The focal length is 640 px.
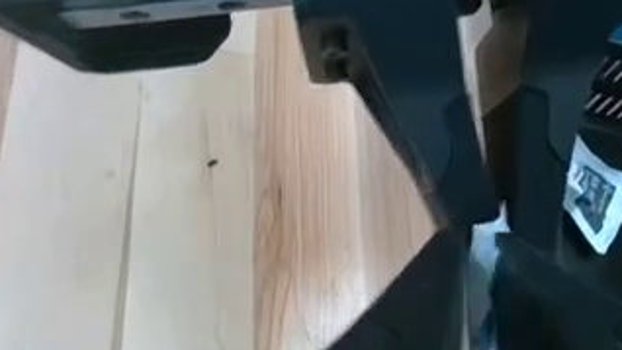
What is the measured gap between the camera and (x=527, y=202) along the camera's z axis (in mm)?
124

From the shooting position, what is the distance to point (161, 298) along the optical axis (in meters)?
0.24

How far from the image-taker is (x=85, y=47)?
5.68 inches

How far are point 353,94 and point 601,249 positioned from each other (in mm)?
137

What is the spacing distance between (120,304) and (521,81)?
0.17m

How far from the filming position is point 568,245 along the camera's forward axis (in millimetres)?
282

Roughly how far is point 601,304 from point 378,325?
1.07 inches

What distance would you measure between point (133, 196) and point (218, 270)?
4.1cm

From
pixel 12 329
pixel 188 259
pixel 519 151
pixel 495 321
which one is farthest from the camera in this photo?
pixel 188 259

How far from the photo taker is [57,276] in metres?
0.23

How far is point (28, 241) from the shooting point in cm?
23.2

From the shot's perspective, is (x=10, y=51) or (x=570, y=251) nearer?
(x=10, y=51)

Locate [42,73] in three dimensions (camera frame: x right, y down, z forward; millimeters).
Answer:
(-98, -38, 253)

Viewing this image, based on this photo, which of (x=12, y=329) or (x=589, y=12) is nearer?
(x=589, y=12)

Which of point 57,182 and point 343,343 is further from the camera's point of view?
point 57,182

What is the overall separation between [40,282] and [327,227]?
101 millimetres

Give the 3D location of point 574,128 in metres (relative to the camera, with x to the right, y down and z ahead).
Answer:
(0.053, -0.009, 0.120)

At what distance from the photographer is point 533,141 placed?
12.1cm

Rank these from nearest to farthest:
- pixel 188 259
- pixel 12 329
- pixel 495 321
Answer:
pixel 495 321
pixel 12 329
pixel 188 259

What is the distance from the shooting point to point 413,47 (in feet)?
0.36

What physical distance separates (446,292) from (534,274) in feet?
0.04

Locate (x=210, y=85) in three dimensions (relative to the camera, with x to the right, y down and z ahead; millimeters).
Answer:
(-39, -37, 267)

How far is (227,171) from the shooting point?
257 mm
